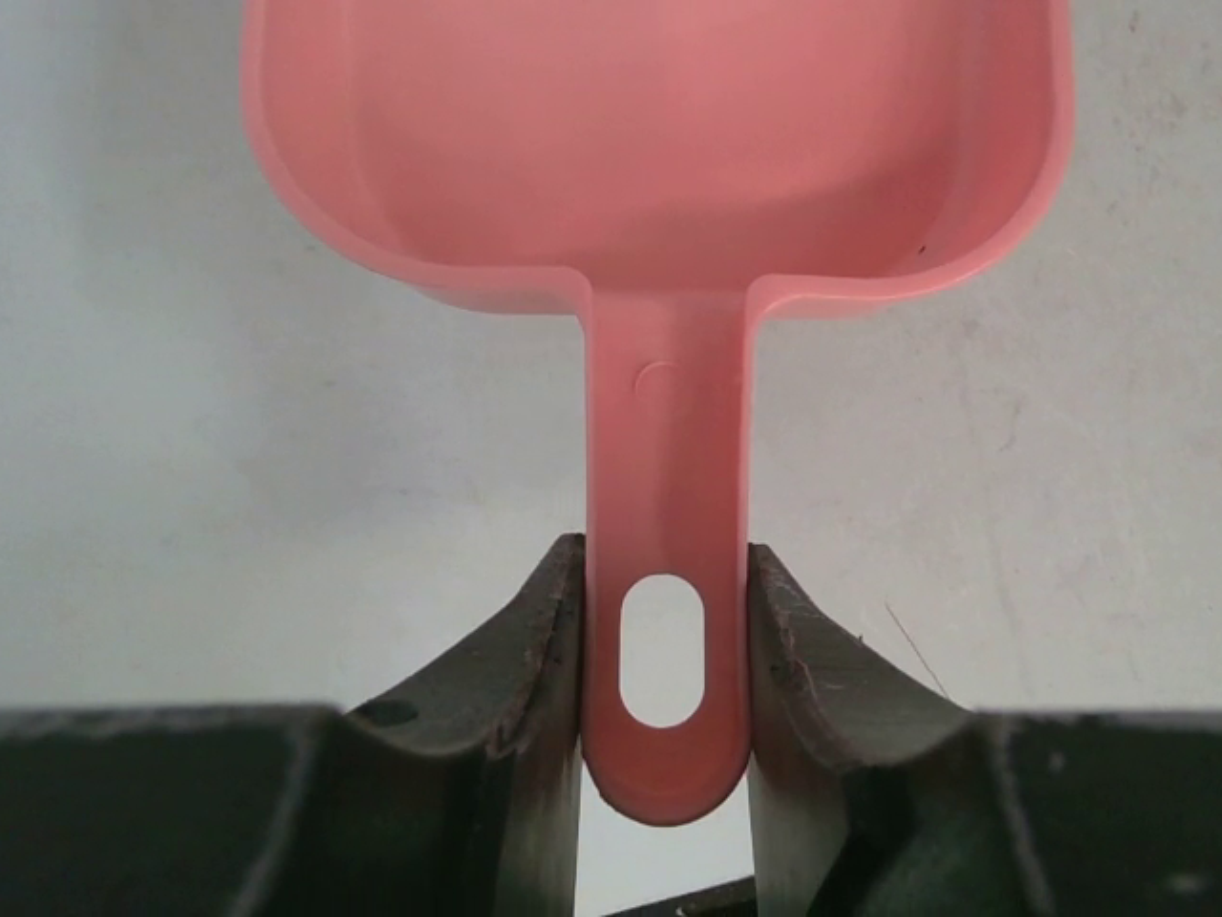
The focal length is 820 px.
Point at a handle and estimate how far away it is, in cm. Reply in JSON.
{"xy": [667, 344], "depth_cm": 12.4}
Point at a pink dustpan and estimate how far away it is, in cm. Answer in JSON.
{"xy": [673, 170], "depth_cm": 15.8}
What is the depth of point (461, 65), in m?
0.154
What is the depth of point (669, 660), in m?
0.245
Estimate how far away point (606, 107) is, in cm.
15.7
